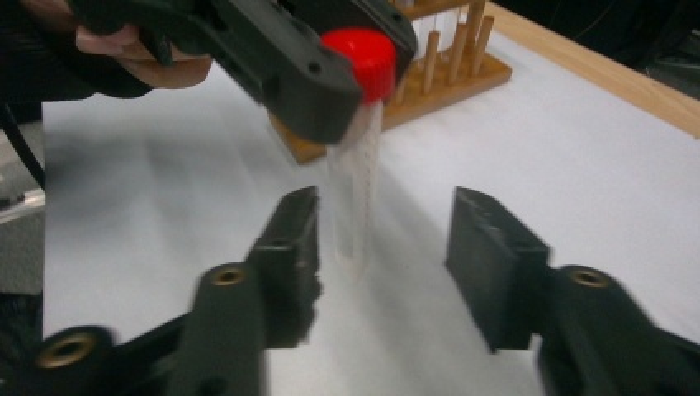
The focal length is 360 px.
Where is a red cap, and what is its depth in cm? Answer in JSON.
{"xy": [364, 45], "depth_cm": 9.0}
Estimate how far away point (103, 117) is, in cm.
34.7
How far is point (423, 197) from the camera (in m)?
0.27
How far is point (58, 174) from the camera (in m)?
0.30
